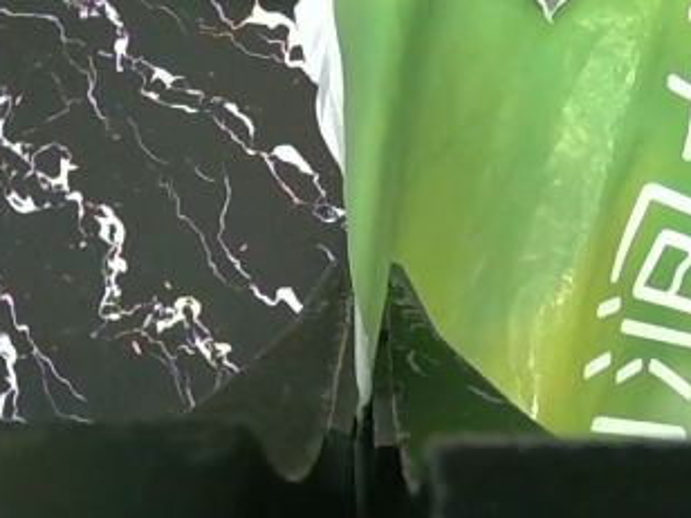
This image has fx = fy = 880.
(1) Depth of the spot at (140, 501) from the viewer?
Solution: 0.033 m
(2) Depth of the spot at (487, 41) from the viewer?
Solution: 0.159 m
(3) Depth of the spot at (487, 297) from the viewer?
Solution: 0.164 m
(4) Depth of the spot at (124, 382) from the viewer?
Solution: 0.498 m
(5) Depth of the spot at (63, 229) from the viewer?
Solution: 0.524 m
